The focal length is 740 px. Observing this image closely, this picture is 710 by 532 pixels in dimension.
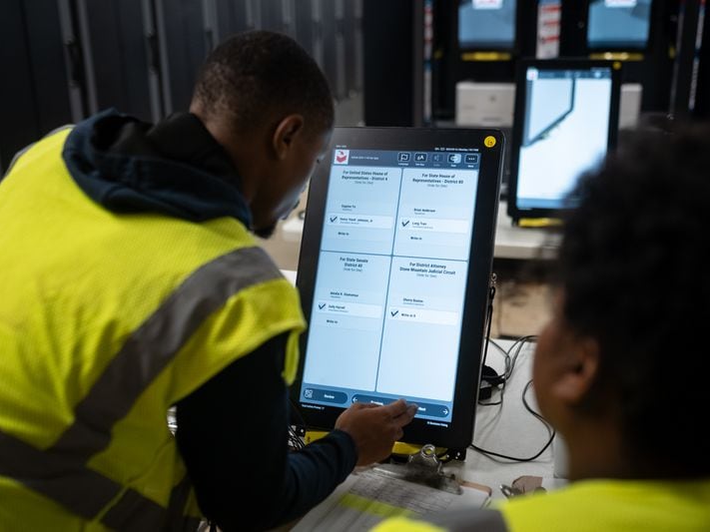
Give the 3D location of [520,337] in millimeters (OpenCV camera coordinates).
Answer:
(342, 148, 1536)

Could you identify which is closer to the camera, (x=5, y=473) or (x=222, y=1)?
(x=5, y=473)

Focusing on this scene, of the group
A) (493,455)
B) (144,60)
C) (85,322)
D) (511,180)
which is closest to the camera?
(85,322)

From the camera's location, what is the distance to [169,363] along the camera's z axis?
72cm

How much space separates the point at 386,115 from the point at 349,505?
3.52 metres

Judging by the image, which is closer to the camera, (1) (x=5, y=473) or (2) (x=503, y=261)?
(1) (x=5, y=473)

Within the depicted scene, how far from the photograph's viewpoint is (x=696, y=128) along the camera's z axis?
49cm

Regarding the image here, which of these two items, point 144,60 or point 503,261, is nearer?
point 503,261

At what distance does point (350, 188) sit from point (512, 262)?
1.99m

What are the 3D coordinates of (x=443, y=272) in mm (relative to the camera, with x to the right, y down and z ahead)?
(128, 10, 1067)

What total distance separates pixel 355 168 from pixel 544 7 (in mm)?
3308

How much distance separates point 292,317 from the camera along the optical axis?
0.76 meters

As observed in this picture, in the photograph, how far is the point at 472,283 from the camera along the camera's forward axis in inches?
41.4

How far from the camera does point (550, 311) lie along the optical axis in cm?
57

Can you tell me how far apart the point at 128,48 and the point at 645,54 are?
8.96ft

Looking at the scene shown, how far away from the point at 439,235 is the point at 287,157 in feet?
0.86

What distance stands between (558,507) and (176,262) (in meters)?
0.42

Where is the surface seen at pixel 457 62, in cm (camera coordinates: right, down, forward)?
(60, -119, 436)

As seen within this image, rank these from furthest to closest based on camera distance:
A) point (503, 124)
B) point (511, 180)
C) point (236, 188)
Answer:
point (503, 124) > point (511, 180) > point (236, 188)

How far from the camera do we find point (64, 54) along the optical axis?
130 inches

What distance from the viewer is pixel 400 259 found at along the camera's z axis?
1088 mm

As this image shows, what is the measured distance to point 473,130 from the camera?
3.56 ft

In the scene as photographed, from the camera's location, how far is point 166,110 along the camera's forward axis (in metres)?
4.11
